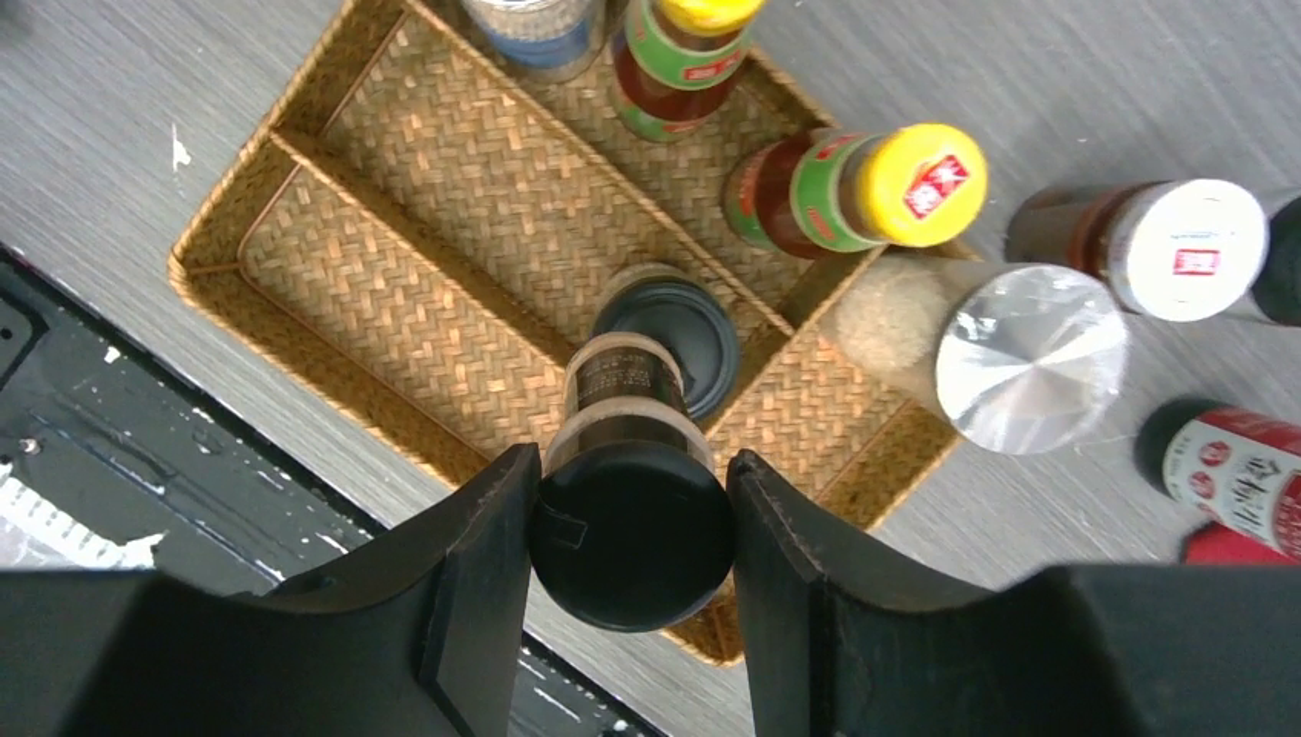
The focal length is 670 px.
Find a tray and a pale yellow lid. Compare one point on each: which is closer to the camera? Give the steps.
Tray: pixel (441, 195), depth ≈ 35.6 cm
Pale yellow lid: pixel (924, 175), depth ≈ 17.8 cm
Depths: 17.8 < 35.6
Closer: pale yellow lid
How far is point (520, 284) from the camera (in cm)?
36.9
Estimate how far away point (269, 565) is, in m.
0.403
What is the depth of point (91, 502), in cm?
38.6
